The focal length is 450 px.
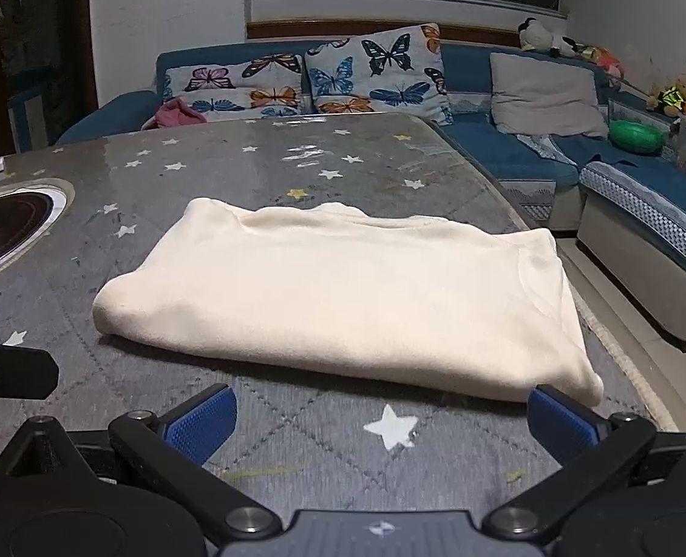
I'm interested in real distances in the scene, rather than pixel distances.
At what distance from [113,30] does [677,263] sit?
2.50 meters

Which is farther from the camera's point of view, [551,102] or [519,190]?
[551,102]

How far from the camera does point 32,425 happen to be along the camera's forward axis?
7.6 cm

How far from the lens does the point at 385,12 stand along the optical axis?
2258mm

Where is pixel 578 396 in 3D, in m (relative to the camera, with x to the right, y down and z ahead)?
(0.111, 0.057, 0.188)

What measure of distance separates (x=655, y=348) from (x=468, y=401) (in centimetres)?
130.8

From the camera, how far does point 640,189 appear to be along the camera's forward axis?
4.175 feet

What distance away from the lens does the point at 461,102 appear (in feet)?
6.47

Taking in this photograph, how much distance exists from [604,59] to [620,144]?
73.6cm

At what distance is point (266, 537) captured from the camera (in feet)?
0.18

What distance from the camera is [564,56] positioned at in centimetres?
197.6

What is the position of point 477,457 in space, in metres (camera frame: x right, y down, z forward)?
(0.058, 0.080, 0.182)

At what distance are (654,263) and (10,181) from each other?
5.335 ft

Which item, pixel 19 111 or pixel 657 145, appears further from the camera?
pixel 19 111

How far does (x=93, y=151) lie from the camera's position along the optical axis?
1.964ft

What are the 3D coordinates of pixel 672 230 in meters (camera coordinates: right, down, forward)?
(0.992, -0.147, 1.093)

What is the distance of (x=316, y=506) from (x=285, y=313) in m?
0.10

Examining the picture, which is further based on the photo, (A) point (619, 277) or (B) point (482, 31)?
(B) point (482, 31)

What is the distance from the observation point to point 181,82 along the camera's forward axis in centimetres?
174.1

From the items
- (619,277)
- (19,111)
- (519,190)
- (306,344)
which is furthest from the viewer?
(19,111)

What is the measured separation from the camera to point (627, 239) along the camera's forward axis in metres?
1.31

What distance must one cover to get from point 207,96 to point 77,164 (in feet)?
4.33

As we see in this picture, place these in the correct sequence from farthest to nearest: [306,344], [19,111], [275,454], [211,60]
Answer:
1. [19,111]
2. [211,60]
3. [306,344]
4. [275,454]
